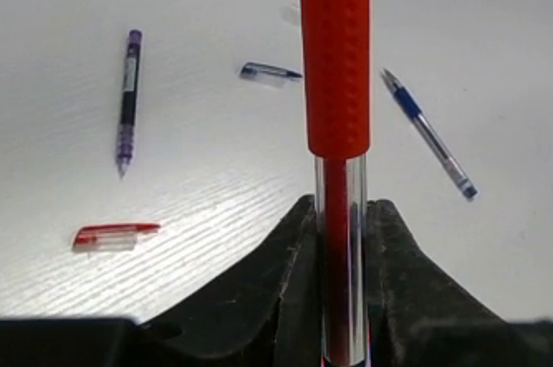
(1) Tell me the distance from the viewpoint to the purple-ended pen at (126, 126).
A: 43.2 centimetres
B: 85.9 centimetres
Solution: A
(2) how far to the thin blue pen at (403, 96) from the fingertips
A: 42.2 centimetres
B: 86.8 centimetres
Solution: A
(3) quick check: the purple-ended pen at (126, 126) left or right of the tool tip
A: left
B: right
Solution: A
